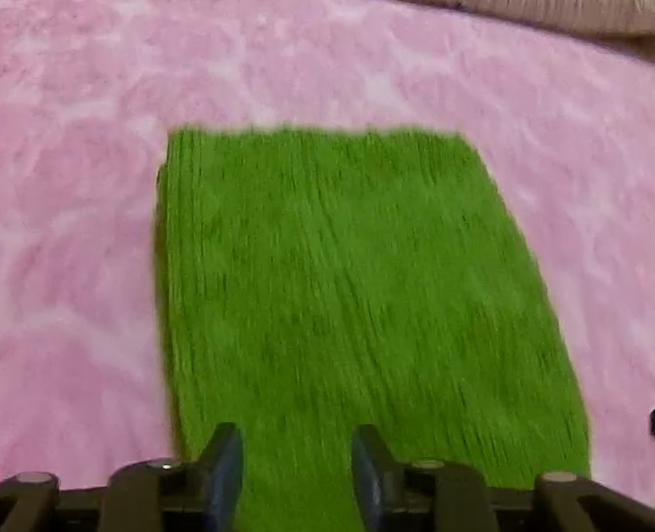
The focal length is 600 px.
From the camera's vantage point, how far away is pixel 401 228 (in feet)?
1.07

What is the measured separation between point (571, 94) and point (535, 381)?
495 mm

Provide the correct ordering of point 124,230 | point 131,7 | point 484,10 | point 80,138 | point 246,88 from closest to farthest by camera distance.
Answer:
point 124,230 → point 80,138 → point 246,88 → point 131,7 → point 484,10

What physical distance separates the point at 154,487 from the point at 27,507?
2.1 centimetres

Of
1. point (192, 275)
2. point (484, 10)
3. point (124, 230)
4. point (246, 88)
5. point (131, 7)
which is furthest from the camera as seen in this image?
point (484, 10)

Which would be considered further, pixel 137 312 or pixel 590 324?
pixel 590 324

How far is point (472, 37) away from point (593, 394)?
519 millimetres

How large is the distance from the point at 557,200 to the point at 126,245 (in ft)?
1.11

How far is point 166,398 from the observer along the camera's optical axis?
26.2 centimetres

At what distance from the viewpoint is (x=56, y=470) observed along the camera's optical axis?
222 millimetres

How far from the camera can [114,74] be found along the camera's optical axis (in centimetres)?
48.6

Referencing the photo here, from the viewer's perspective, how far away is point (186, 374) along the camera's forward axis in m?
0.25

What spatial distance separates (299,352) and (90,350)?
0.10 m

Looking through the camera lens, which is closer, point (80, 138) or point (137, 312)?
point (137, 312)

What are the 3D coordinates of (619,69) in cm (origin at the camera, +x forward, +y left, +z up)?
(76.6, -41.3, 28.1)

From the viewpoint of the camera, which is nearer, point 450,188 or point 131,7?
point 450,188

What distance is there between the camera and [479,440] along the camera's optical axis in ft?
0.80

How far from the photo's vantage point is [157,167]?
1.303 feet

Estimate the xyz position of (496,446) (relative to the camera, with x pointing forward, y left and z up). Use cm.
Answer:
(24.4, -7.2, -7.6)

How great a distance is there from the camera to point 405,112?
1.753 ft

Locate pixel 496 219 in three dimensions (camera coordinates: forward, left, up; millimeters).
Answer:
(352, -99, 28)

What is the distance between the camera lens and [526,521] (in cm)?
9.1

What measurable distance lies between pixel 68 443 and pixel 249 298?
0.10 meters
